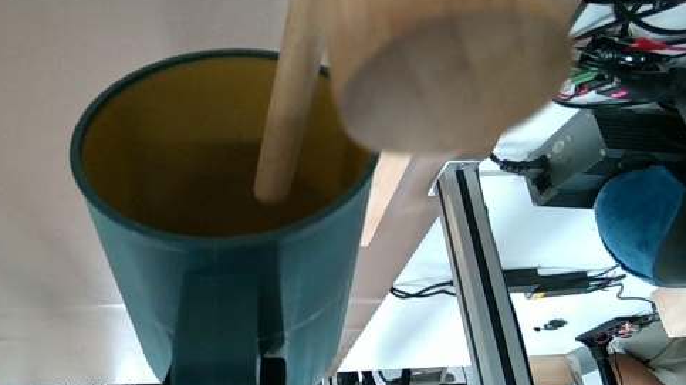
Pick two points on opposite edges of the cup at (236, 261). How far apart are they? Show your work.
Actual span ≈ 6.6 cm
Edges: (126, 305), (364, 211)
Span in the image = sqrt((364 - 126)^2 + (305 - 211)^2) = 256 px
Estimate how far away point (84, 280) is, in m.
0.896
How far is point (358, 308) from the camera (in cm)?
110.6
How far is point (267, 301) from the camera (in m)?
0.129
